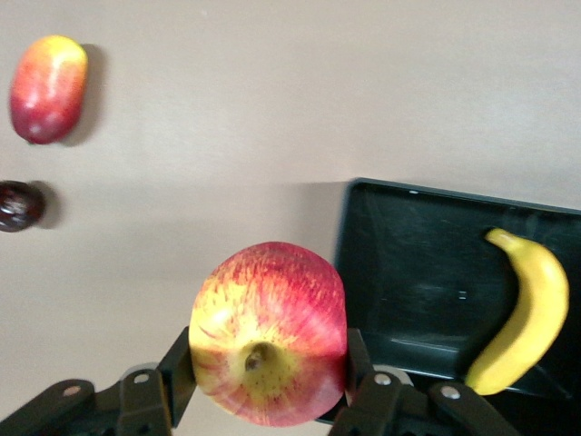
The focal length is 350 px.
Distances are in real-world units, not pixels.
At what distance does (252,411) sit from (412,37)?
1.230ft

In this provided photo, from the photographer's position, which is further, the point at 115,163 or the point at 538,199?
the point at 115,163

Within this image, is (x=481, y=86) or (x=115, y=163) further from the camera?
(x=115, y=163)

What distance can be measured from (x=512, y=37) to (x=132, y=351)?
1.900ft

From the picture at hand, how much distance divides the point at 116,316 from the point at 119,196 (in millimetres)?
161

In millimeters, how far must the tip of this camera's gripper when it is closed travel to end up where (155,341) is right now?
358

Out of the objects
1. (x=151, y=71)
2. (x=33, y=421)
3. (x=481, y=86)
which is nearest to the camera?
(x=33, y=421)

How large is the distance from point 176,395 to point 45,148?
1.411 ft

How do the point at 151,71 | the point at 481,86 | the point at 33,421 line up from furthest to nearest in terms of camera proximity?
the point at 151,71
the point at 481,86
the point at 33,421

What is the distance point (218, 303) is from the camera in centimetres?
13.2

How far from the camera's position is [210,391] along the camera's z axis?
5.37 inches

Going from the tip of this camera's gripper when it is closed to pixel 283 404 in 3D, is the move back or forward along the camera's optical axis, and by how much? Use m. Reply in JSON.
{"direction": "back", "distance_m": 0.032}

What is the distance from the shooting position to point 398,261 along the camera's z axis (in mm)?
407

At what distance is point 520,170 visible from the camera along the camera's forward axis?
1.231ft

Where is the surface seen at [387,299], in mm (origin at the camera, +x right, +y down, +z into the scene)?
(111, 92, 417)

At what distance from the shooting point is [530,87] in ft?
1.178

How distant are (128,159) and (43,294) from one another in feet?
0.745

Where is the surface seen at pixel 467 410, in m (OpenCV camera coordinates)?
(0.048, 0.052, 0.097)

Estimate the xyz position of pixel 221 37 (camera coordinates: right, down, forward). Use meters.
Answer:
(-0.078, -0.201, 0.382)

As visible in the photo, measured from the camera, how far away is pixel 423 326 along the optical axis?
0.419 meters

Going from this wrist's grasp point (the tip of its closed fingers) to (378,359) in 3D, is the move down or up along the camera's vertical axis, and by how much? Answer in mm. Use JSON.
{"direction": "down", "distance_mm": 108}

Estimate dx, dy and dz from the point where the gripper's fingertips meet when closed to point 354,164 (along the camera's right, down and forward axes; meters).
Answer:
(0.079, -0.126, 0.229)

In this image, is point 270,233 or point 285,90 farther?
point 270,233

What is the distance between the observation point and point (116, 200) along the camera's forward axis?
0.431 m

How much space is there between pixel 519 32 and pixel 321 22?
0.653 feet

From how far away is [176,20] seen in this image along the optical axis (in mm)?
384

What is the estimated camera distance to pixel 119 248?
443 mm
